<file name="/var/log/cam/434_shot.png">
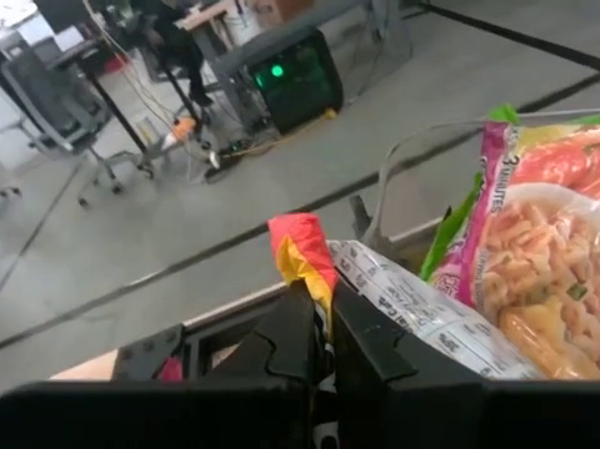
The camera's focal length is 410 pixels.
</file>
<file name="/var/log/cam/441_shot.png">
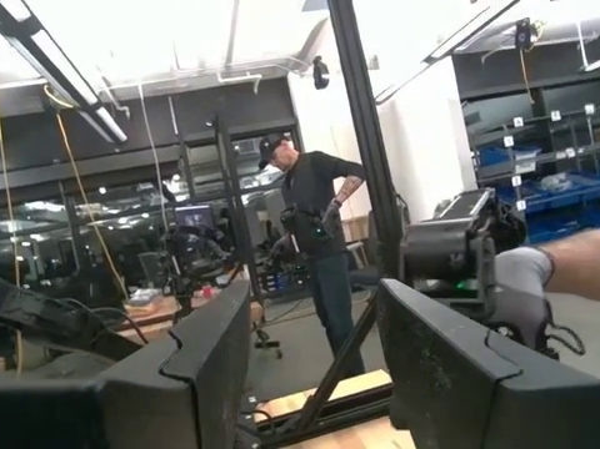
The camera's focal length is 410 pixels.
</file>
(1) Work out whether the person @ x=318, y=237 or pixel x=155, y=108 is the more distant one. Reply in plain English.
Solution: Of the person @ x=318, y=237 and pixel x=155, y=108, the more distant from the viewpoint is pixel x=155, y=108.
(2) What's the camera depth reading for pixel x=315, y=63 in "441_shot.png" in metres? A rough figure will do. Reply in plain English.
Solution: Pixel x=315, y=63 in "441_shot.png" sits 4.8 metres from the camera.
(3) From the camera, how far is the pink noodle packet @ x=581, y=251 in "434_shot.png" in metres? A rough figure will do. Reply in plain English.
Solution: The camera depth at the pink noodle packet @ x=581, y=251 in "434_shot.png" is 0.1 metres.
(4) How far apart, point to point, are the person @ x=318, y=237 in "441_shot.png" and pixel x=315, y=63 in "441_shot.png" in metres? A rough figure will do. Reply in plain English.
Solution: From the person @ x=318, y=237 in "441_shot.png" to pixel x=315, y=63 in "441_shot.png" it is 3.2 metres.
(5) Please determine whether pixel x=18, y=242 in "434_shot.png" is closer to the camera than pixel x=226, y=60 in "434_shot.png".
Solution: No
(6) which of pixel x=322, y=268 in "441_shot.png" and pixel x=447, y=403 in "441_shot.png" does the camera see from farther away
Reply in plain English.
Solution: Of pixel x=322, y=268 in "441_shot.png" and pixel x=447, y=403 in "441_shot.png", the one with the larger depth is pixel x=322, y=268 in "441_shot.png".
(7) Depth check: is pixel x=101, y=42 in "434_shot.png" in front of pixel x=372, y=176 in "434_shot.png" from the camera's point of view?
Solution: No
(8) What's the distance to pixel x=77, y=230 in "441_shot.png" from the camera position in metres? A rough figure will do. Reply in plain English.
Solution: Pixel x=77, y=230 in "441_shot.png" has a depth from the camera of 4.2 metres.
